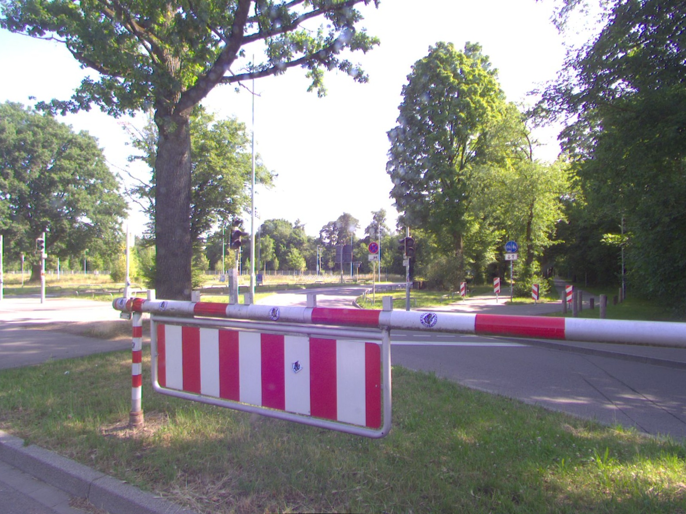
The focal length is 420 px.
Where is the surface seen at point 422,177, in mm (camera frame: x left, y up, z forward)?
(-6692, 6464, 36463)

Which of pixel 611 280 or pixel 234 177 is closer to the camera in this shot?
pixel 234 177

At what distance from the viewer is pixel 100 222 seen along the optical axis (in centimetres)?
4657

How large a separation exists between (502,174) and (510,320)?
14784 millimetres

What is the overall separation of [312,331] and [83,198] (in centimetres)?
4352

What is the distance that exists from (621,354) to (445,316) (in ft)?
27.6

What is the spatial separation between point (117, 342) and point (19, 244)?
165 ft

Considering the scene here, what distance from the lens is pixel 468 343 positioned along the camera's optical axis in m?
10.5

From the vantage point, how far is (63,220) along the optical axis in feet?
142

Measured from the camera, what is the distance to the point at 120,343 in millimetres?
8168

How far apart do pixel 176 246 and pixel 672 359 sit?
10785mm

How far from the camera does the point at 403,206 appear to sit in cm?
3780

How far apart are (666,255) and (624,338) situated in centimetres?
486

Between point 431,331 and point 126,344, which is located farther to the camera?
point 431,331

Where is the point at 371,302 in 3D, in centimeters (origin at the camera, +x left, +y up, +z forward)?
(-156, -242, 2342)

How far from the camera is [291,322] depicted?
1347 centimetres

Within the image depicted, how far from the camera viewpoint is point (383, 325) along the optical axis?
46.2ft

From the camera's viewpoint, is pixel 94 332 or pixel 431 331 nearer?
pixel 94 332

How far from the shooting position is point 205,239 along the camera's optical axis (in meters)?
30.1

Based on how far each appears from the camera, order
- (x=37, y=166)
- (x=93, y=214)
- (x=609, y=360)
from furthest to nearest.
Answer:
(x=93, y=214) → (x=37, y=166) → (x=609, y=360)

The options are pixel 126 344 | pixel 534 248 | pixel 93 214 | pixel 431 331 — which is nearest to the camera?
pixel 126 344

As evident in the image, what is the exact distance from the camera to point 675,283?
13647 millimetres

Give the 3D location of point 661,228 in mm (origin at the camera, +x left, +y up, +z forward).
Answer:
(-9517, 811, 13265)
